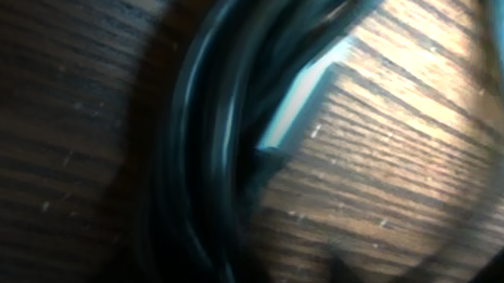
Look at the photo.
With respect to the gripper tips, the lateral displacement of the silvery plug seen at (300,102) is 0.014 m to the right.
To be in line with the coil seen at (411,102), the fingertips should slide 0.043 m to the right.
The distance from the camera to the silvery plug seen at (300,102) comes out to 0.093 m.
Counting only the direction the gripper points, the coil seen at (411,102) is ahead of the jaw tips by 0.032 m.
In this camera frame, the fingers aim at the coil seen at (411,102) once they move up.
